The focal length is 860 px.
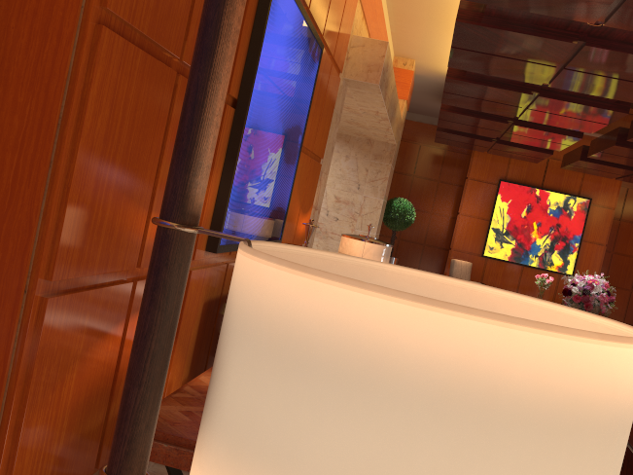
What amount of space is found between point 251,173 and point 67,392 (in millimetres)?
2108

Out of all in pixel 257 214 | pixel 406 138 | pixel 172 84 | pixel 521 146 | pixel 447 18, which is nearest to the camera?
pixel 172 84

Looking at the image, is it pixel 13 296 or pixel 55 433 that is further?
pixel 55 433

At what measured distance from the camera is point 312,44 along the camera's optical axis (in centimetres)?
570

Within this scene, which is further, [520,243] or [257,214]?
[520,243]

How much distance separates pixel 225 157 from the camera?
166 inches

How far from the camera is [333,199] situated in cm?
1469

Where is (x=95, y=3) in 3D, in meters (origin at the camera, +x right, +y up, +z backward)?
(-0.62, 0.66, -2.42)

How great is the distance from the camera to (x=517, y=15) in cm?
730

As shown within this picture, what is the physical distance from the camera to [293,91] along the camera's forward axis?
17.6 feet

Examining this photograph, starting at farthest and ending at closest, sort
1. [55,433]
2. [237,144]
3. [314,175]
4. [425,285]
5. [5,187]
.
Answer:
[314,175] → [237,144] → [55,433] → [5,187] → [425,285]

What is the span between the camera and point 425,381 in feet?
1.60

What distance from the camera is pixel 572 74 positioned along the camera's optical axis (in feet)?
28.5

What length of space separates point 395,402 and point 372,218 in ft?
46.4

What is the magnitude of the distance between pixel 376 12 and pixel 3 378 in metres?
8.32

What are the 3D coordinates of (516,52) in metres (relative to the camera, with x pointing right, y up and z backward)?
(1.89, 1.75, -8.23)

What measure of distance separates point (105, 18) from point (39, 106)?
0.33 metres

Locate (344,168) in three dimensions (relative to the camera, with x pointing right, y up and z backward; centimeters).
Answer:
(48, 116, -1466)

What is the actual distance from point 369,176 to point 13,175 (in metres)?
12.4

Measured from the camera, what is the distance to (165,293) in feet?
2.06

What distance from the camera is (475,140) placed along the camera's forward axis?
16316 mm

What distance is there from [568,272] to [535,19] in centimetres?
1227

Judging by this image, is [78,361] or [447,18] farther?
[447,18]
